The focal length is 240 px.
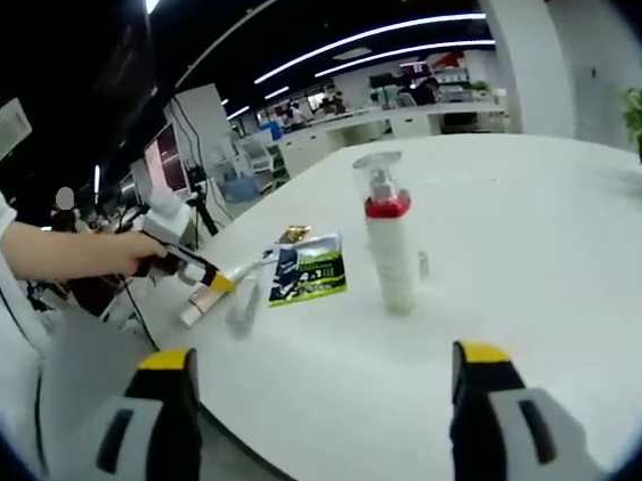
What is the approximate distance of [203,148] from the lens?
3.916 meters

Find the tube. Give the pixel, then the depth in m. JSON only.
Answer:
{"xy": [195, 302], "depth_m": 0.338}

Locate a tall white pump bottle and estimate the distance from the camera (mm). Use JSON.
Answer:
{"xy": [390, 250], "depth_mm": 208}

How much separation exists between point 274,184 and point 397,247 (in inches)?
139.65

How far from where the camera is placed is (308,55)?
12.829ft

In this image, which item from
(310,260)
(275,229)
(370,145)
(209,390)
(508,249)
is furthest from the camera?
(370,145)

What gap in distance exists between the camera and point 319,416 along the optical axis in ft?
0.564

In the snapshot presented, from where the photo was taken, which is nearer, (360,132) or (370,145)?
(370,145)

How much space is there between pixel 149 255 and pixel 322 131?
8.579 feet

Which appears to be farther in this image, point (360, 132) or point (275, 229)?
point (360, 132)

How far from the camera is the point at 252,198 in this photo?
11.708 ft

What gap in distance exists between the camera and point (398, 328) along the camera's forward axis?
9.08 inches

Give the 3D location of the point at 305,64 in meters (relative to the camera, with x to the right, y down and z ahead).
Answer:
(-0.387, -4.129, 4.487)

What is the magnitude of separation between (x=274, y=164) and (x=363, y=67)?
353.2 centimetres

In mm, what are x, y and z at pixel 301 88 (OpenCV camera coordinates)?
(-471, -3622, 4851)

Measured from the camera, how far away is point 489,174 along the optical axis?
0.451 meters

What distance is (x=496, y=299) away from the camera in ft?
0.677

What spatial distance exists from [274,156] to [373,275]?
3.372 m

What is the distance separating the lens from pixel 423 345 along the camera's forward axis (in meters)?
0.202
